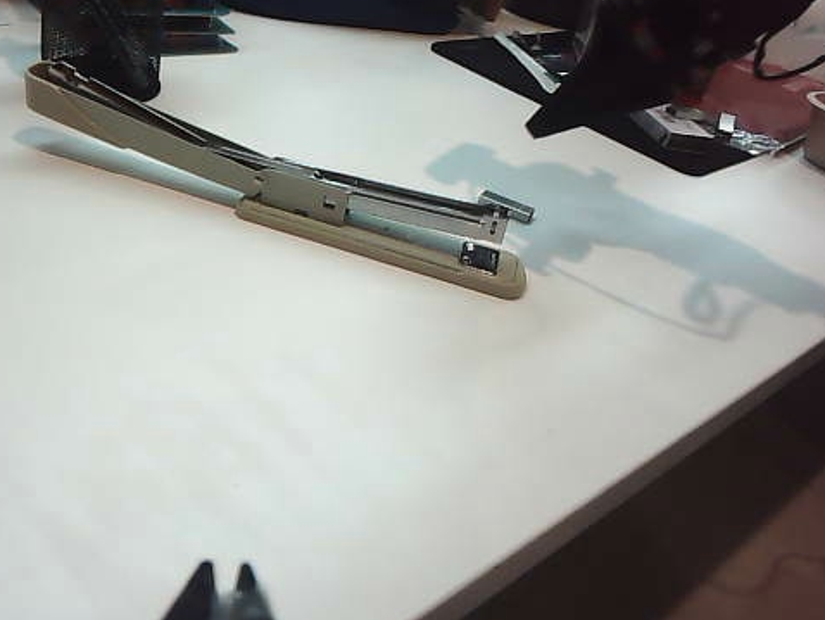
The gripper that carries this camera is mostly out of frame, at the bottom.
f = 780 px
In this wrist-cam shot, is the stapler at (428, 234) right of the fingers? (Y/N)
Y
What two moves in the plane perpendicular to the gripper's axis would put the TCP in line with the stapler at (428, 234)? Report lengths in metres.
right by 0.077; down by 0.107
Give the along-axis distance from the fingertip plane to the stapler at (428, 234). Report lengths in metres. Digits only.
0.324
